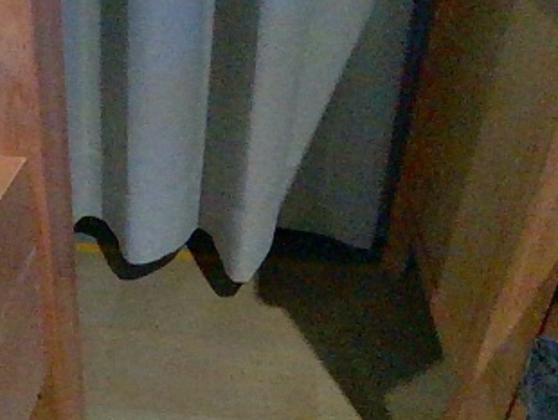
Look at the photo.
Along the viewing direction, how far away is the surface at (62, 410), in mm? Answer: Its depth is about 484 mm.
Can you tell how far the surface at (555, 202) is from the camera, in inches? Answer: The depth is 20.3 in.
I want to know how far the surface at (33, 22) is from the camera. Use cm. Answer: It's 34.1 cm away.
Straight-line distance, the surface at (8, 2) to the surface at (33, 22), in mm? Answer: Around 15 mm.
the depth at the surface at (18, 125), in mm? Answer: Its depth is about 370 mm.
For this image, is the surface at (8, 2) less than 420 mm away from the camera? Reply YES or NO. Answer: YES.
